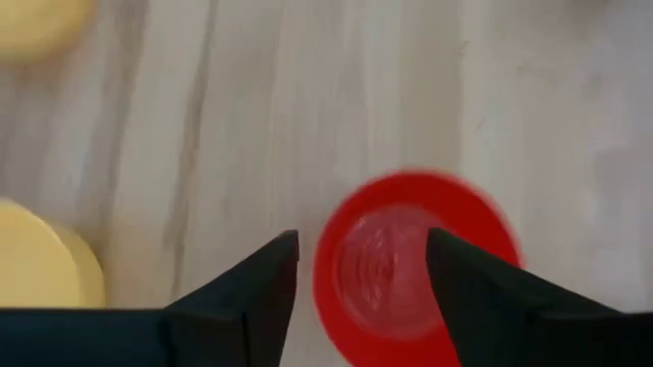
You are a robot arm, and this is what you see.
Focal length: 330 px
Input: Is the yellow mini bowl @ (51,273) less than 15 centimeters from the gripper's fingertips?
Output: no
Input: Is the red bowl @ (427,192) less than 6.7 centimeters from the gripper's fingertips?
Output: no
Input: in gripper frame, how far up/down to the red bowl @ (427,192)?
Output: down 2.3 centimeters
